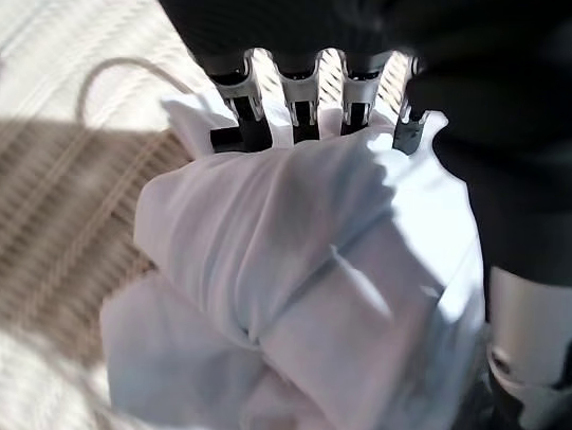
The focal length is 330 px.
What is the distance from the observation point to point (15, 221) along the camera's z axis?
197 millimetres

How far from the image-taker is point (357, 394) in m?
0.111

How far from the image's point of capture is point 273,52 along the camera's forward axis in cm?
8.4

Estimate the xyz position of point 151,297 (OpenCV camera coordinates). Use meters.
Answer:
(-0.064, 0.040, 0.161)

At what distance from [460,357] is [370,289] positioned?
0.040 meters

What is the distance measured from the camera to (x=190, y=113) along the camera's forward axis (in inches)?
8.10

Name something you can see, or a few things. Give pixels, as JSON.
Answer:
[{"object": "bunched white cloth", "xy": [306, 290]}]

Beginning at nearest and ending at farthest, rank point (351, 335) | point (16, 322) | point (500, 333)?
point (500, 333), point (351, 335), point (16, 322)

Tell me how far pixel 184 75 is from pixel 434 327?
8.01 inches

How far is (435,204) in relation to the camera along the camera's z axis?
13.3 cm

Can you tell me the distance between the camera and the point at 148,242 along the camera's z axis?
0.526 feet

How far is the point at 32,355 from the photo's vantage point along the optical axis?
184 millimetres

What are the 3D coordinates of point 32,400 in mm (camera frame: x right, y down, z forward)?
(-135, 99, 179)

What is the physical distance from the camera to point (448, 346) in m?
0.113

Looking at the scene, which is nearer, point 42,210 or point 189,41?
point 189,41

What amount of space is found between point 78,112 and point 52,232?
0.072 meters

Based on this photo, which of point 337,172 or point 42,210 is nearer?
point 337,172

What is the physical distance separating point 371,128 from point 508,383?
4.23 inches
